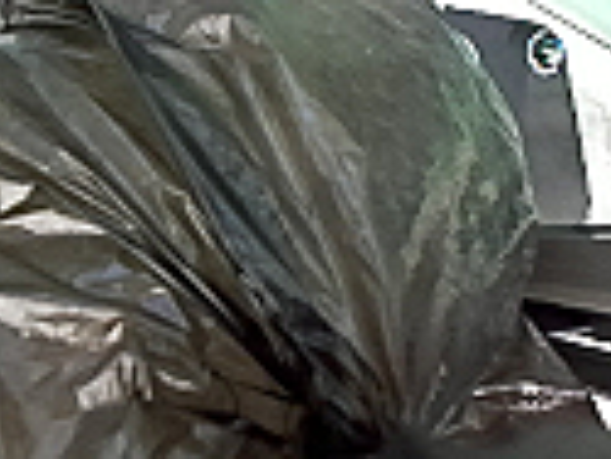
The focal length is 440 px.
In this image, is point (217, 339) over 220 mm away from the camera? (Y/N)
N
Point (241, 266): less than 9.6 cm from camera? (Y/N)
N
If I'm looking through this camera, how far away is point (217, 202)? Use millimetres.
124 mm
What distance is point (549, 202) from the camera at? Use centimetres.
56.4 cm
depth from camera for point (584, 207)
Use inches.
23.0 in
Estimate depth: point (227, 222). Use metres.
0.124 m
